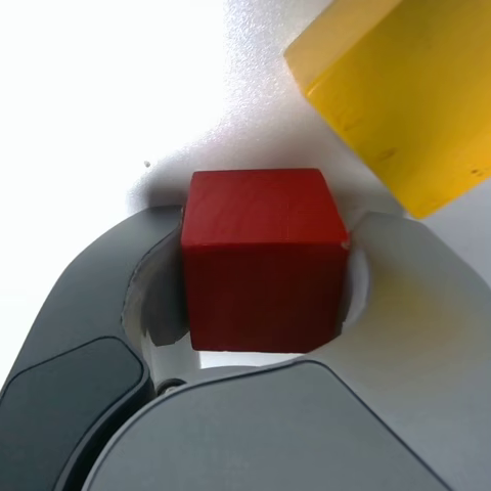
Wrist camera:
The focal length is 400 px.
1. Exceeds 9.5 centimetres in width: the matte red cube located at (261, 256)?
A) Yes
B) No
B
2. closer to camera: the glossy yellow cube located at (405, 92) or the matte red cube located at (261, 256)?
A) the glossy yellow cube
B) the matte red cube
A
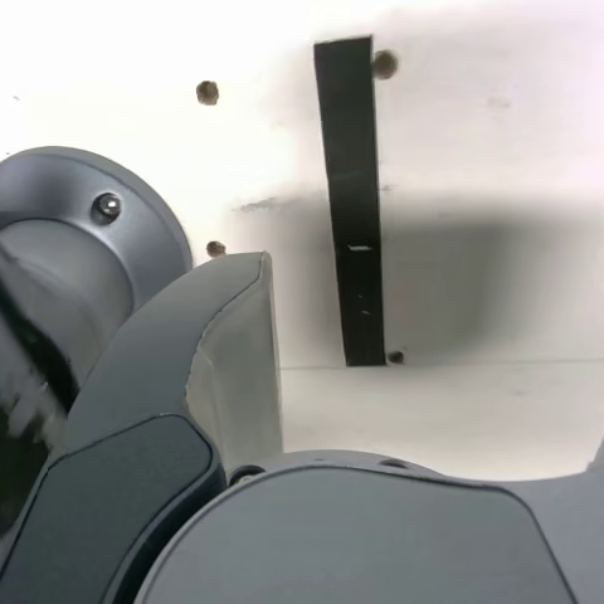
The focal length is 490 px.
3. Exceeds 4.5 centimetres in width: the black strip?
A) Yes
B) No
B
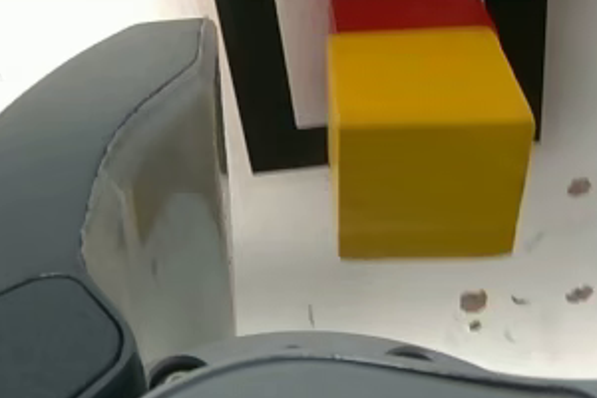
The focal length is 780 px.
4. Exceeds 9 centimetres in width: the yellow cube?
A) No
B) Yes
A
